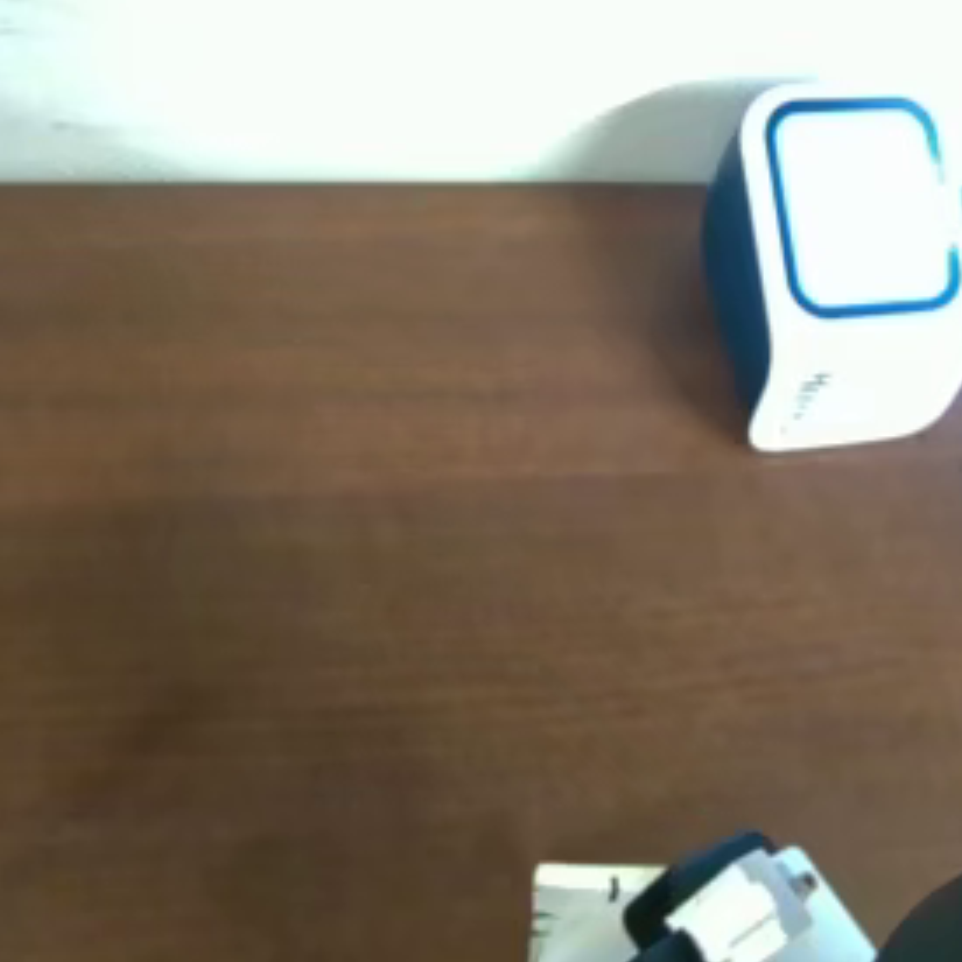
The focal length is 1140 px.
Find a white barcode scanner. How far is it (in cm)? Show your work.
Pixel: (837, 260)
Endpoints: (810, 85), (866, 437)
Size in pixels = √((866 − 810)² + (437 − 85)²) = 356 px
True size ≈ 14.4 cm
Depth = focal length × true size / size in pixels = 1140 × 14.4 / 356 = 46.1 cm
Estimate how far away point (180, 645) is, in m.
0.41
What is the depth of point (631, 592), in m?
0.45
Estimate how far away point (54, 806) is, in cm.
38.0
